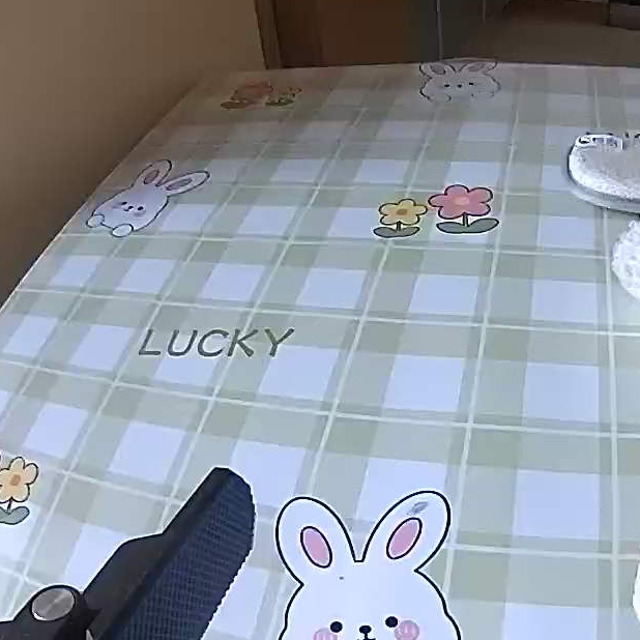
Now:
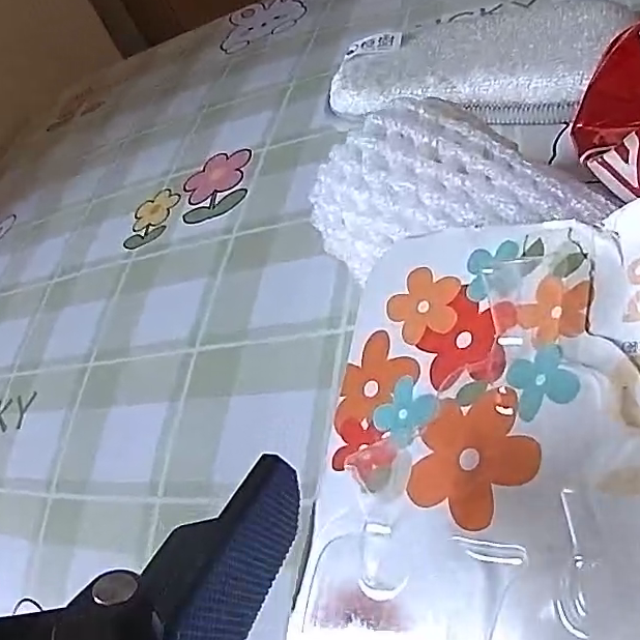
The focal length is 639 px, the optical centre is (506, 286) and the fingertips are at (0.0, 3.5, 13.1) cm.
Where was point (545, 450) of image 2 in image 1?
out of view
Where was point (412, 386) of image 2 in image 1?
out of view
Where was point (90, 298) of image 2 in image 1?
[346, 266]
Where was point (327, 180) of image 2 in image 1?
out of view
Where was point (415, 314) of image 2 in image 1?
out of view
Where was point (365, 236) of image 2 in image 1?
out of view
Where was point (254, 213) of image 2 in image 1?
[511, 239]
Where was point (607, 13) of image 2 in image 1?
out of view
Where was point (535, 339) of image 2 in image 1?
out of view
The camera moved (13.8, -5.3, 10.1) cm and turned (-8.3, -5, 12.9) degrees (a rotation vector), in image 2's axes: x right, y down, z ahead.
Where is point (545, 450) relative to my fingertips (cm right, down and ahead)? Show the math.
Match in image 1: out of view, so can't triangulate
Depth by eye ≈ 12.2 cm
Right of the camera = (x - centre x) · depth / focal length = (545 - 506) · 12.2 / 639 = 0.7 cm
Down from the camera = (y - centre y) · depth / focal length = (450 - 286) · 12.2 / 639 = 3.1 cm
Offset = (right, down, depth) - fingertips = (0.7, 3.1, 12.2) - (0.0, 3.5, 13.1) = (0.7, -0.4, -0.9) cm
Is that point where the fingertips would close? yes
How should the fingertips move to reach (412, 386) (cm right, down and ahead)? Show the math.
Match in image 1: out of view, so can't triangulate
Depth by eye ≈ 14.6 cm
Right of the camera = (x - centre x) · depth / focal length = (412 - 506) · 14.6 / 639 = -2.1 cm
Down from the camera = (y - centre y) · depth / focal length = (386 - 286) · 14.6 / 639 = 2.3 cm
Offset = (right, down, depth) - fingertips = (-2.1, 2.3, 14.6) - (0.0, 3.5, 13.1) = (-2.1, -1.2, 1.5) cm
Is that point where the fingertips would close? no
